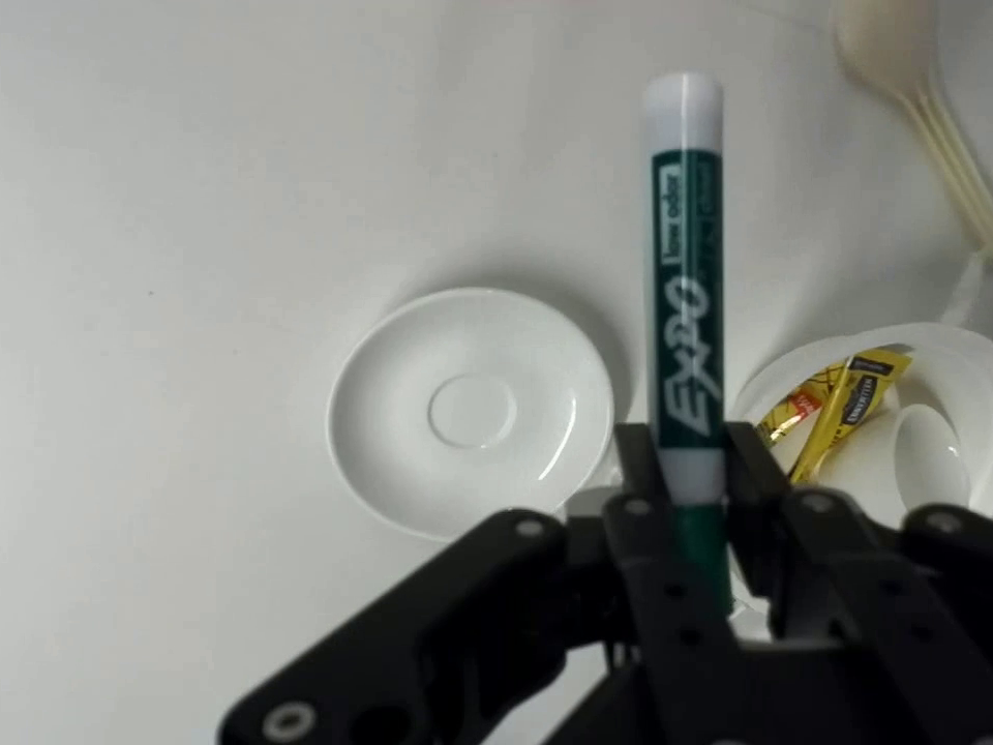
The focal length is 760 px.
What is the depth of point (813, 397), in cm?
35.4
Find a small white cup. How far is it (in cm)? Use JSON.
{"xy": [894, 464], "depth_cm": 34.4}
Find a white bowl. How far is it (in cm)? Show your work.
Position in the image: (471, 394)
Opposite edges: (329, 447), (605, 371)
Apparent size = √((605 - 329)² + (447 - 371)²) = 286 px
True size ≈ 11.6 cm
Depth = focal length · true size / apparent size = 760 · 11.6 / 286 = 30.8 cm
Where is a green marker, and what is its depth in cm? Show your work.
Position in the image: (683, 96)
Opposite edges: (649, 342), (722, 341)
Apparent size = √((722 - 649)² + (342 - 341)²) = 73 px
True size ≈ 1.6 cm
Depth = focal length · true size / apparent size = 760 · 1.6 / 73 = 16.7 cm
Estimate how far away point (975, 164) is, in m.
0.327
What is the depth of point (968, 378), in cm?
34.7
